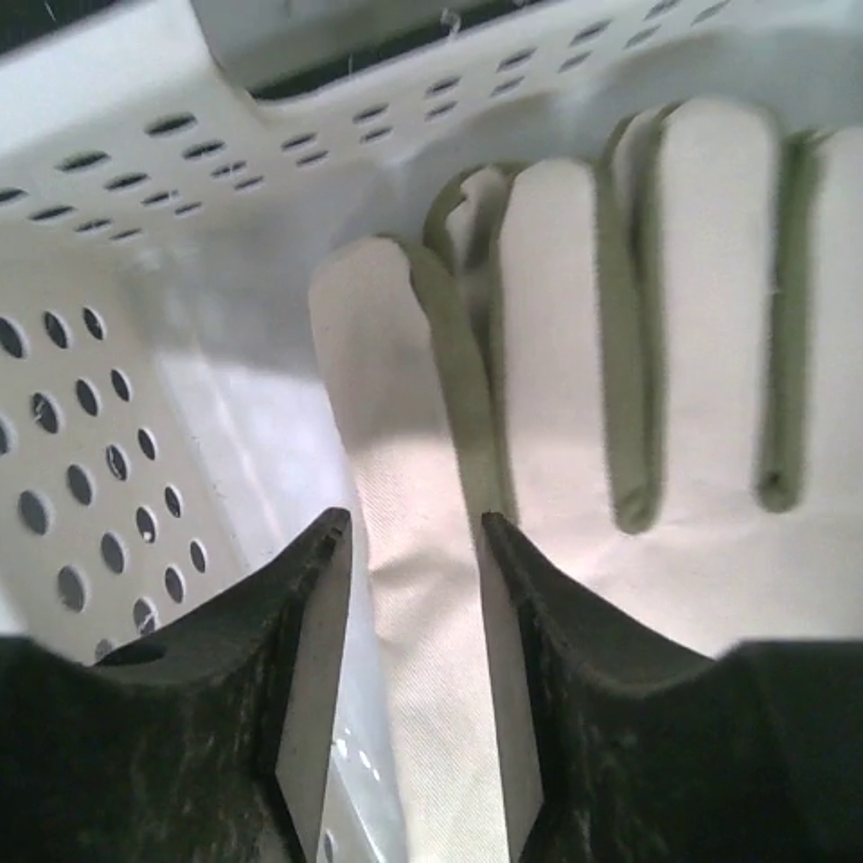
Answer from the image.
(1) In the picture, is moving to the glove from the centre a move towards or away from the left edge?
[1] towards
[2] away from
Solution: 2
(2) If you guide a person facing the camera toward the glove by clock directions, with 12 straight ahead, is it closer to 9 o'clock or 3 o'clock?
[1] 3 o'clock
[2] 9 o'clock
Solution: 2
